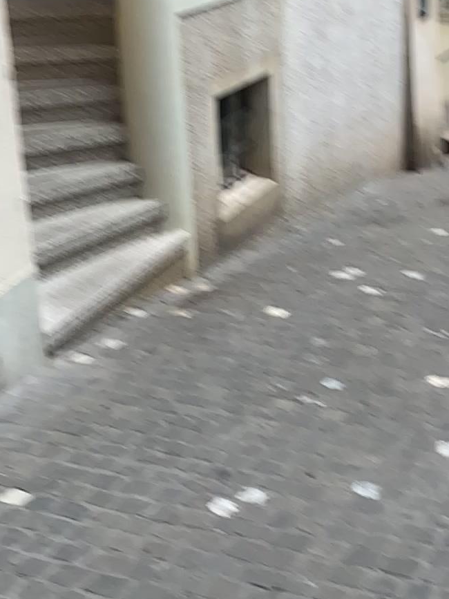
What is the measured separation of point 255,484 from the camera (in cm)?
343

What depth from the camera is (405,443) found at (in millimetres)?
3771

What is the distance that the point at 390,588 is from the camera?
9.46ft

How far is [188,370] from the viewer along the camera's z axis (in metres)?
4.39

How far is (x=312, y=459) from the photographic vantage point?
3628 millimetres

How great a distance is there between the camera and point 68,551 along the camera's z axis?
9.84 ft
